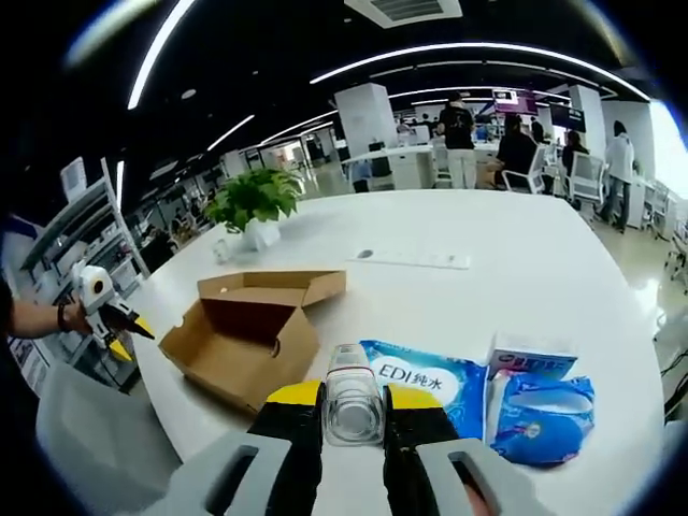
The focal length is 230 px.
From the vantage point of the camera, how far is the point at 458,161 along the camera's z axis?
7.377ft

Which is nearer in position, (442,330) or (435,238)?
(442,330)

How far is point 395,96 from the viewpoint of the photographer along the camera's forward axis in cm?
454.2

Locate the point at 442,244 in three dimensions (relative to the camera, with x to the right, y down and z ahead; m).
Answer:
(0.219, -0.080, 0.525)

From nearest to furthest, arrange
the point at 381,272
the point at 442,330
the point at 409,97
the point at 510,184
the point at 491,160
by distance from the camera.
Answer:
the point at 442,330, the point at 381,272, the point at 510,184, the point at 491,160, the point at 409,97

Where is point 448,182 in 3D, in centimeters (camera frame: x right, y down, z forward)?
(127.6, -127.0, 266.3)

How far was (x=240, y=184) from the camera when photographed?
63.9 centimetres

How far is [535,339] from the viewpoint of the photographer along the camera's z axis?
19.3cm

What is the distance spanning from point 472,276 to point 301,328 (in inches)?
12.90

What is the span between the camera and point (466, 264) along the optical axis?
0.44 metres

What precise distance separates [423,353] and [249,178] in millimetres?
732

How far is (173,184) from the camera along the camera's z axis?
4.00 m

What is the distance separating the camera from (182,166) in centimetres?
402.7

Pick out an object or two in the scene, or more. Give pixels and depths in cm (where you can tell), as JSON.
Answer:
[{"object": "blue pouch", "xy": [543, 414]}, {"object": "small carton", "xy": [532, 355], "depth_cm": 18.3}]

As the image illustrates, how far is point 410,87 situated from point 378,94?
3.292ft

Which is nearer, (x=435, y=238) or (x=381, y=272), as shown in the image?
(x=381, y=272)

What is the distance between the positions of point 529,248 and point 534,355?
358mm

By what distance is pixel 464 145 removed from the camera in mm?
2089
